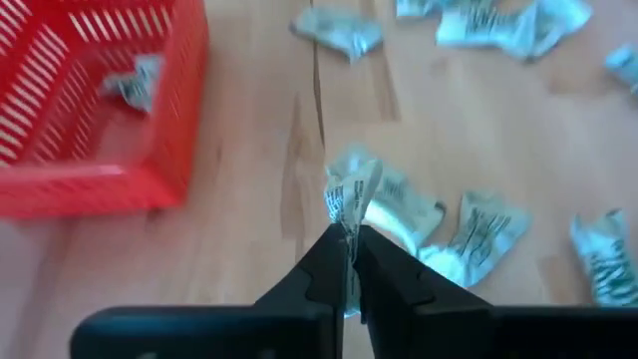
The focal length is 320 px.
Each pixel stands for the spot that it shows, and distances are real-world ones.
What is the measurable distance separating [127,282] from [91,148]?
80mm

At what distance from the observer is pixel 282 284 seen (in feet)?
0.216

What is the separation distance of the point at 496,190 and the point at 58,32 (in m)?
0.269

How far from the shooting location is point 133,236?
0.149 metres

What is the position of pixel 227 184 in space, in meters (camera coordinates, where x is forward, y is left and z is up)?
(0.161, 0.047, -0.001)

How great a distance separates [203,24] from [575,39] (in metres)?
0.234

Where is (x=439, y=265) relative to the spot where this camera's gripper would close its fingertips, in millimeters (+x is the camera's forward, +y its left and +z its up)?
(22, -38, -15)

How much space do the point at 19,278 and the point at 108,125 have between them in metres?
0.085

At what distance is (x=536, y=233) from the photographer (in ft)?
0.474

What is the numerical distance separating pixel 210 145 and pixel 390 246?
122 millimetres

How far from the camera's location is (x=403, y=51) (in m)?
0.207

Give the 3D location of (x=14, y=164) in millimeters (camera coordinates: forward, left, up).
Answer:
(162, 155, 9)

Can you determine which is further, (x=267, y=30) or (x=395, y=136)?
(x=267, y=30)

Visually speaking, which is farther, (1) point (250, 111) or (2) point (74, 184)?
(1) point (250, 111)

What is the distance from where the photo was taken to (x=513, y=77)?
19.3cm

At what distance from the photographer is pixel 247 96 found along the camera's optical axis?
191mm

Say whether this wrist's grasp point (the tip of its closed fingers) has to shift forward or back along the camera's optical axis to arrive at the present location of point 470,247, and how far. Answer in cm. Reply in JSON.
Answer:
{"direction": "forward", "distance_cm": 2.4}

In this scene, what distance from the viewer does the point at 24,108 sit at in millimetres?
171

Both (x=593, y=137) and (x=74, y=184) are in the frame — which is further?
(x=593, y=137)

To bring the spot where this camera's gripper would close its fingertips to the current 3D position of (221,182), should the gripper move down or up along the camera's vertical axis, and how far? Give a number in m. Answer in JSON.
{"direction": "up", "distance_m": 0.019}

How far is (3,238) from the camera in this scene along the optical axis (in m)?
0.150

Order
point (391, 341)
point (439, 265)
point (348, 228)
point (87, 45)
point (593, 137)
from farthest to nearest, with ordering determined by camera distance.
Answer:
point (87, 45), point (593, 137), point (439, 265), point (348, 228), point (391, 341)

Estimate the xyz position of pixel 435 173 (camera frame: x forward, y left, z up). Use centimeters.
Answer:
(16.2, -5.7, 0.5)

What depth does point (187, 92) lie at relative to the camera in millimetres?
156

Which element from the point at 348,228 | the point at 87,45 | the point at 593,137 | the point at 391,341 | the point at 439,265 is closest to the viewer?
the point at 391,341

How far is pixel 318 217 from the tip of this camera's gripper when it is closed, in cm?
4.3

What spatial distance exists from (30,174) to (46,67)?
0.427 ft
